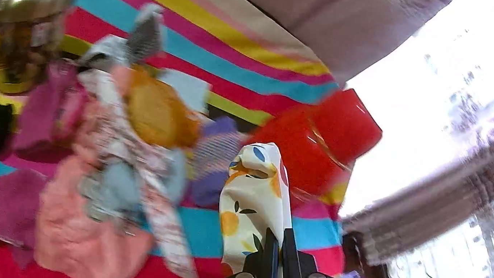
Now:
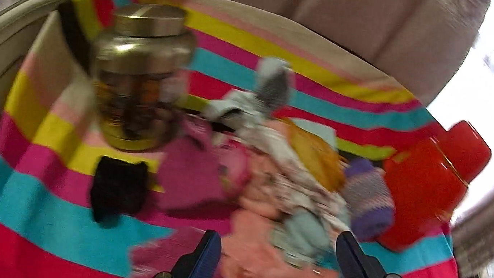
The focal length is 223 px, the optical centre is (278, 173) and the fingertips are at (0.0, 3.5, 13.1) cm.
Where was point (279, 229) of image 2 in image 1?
[95, 178]
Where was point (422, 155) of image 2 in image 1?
[288, 124]
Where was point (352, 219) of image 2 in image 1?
[191, 180]
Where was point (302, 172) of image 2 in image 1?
[118, 119]
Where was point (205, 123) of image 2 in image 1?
[72, 67]
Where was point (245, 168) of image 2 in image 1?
[77, 112]
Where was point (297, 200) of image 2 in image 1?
[112, 148]
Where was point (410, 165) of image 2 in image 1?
[273, 133]
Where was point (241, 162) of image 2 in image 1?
[74, 105]
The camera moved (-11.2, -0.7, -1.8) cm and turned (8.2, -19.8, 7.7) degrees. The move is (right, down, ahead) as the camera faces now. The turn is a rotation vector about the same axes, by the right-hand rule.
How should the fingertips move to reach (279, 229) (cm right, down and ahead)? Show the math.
Match in image 1: (95, 178)
Lens distortion: too large to triangulate
Depth ~ 22.1 cm
Right of the camera ~ 0.1 cm
Down from the camera ~ 5.7 cm
Offset = (right, down, depth) - fingertips = (0.1, 5.7, 22.1) - (0.0, 3.5, 13.1) = (0.1, 2.2, 9.0) cm
Is that point where the fingertips would close? no
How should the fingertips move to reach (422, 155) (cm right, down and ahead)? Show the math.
Match in image 1: (288, 124)
Lens distortion: too large to triangulate
Depth ~ 27.2 cm
Right of the camera ~ 20.9 cm
Down from the camera ~ -2.6 cm
Offset = (right, down, depth) - fingertips = (20.9, -2.6, 27.2) - (0.0, 3.5, 13.1) = (20.9, -6.1, 14.1) cm
Is that point where the fingertips would close? no
